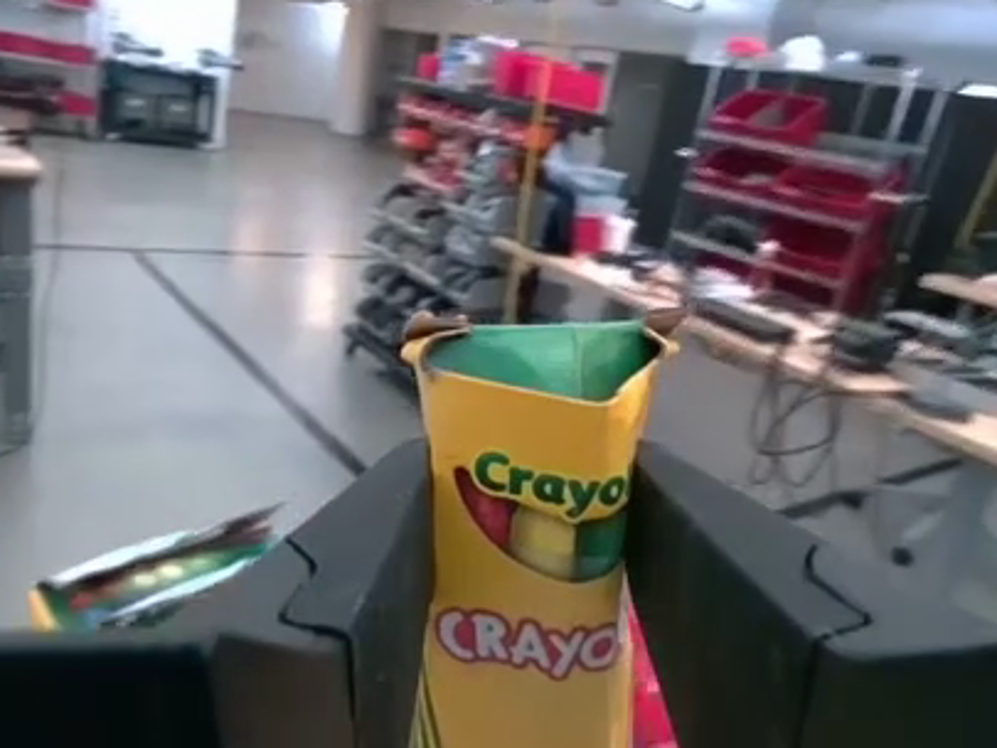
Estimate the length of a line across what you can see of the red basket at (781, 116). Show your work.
Real span ≈ 61.5 cm
Edge pixels: (723, 104), (824, 125)
Span in pixels = √((824 − 723)² + (125 − 104)²) = 103 px
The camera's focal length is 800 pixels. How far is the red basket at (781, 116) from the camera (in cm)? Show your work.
Distance = focal length × real span / span in pixels = 800 × 61.5 / 103 = 477.7 cm
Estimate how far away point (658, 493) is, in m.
0.087
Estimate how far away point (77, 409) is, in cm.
264.9
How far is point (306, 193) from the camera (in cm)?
573.4
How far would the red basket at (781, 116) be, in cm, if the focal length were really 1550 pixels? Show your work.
Distance = focal length × real span / span in pixels = 1550 × 61.5 / 103 = 925.5 cm
